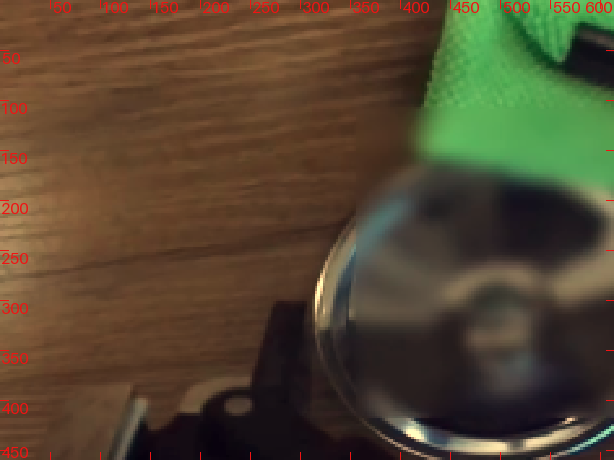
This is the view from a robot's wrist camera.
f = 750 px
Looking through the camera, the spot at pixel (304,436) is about 111 millimetres away.
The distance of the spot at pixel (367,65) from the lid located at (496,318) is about 68 millimetres.
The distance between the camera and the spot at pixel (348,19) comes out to 175 millimetres.
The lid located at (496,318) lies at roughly 176 millimetres from the camera.
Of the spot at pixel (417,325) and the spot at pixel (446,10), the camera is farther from the spot at pixel (417,325).
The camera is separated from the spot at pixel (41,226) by 208 millimetres.
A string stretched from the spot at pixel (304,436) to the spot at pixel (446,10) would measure 94 millimetres.
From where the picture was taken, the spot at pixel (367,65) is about 179 millimetres away.
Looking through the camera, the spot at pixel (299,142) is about 189 millimetres away.
